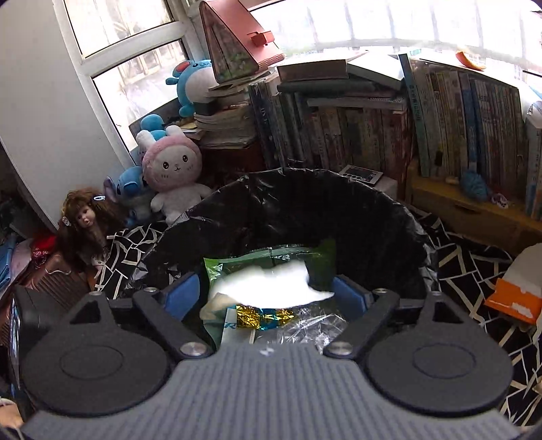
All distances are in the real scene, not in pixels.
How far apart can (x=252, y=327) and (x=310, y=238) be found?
0.12 metres

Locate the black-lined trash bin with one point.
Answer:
[400, 216]

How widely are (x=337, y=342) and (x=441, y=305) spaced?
0.144ft

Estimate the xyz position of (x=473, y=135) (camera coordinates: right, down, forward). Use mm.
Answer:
(367, -148, 328)

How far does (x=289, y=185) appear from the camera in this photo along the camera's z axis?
0.29m

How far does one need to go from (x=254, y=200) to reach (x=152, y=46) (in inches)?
30.46

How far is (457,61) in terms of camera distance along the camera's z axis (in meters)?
0.29

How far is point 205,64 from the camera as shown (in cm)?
69.3

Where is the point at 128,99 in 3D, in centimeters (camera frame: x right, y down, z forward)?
(-47.5, -40.2, 69.5)

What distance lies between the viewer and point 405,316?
7.5cm

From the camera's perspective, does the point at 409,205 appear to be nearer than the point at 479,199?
No

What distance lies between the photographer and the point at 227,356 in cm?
5.4

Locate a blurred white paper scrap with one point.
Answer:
(271, 284)

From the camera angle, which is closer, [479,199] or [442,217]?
[479,199]

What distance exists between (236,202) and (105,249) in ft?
1.90

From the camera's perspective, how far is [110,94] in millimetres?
636

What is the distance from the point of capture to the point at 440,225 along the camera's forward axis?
0.41 metres

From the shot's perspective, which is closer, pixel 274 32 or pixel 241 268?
pixel 241 268

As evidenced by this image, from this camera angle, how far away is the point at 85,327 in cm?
5.5
